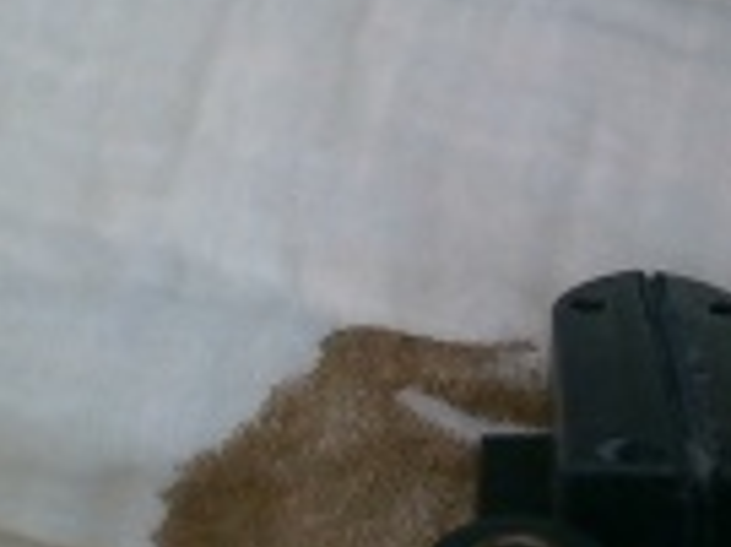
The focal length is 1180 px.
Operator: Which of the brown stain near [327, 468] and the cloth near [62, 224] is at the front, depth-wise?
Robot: the brown stain
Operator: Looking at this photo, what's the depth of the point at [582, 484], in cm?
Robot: 7.3 centimeters
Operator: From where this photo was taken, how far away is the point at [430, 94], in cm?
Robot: 12.1 centimeters
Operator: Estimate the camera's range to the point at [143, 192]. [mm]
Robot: 123 millimeters
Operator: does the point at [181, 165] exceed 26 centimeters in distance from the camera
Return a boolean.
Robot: false
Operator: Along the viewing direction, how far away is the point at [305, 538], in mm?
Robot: 92 millimeters
